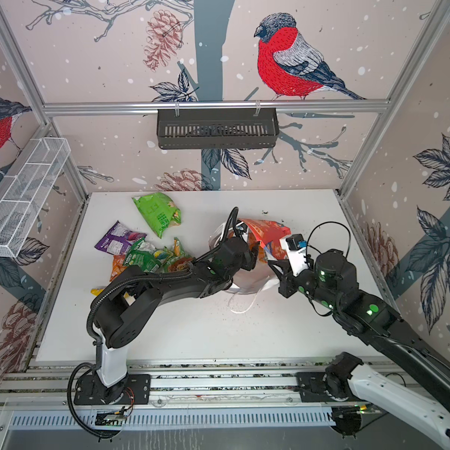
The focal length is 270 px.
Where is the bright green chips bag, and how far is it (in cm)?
(162, 212), 106.4 cm
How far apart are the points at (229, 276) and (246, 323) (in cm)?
24.6
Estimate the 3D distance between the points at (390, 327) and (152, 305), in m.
0.43
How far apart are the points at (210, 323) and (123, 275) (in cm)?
45.3
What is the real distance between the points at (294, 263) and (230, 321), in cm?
34.9
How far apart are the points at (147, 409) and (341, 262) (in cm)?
61.6
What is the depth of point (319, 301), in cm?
58.8
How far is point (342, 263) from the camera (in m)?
0.53
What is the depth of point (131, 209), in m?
1.12
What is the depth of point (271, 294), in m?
0.70
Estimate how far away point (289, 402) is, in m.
0.72
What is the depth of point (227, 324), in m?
0.86
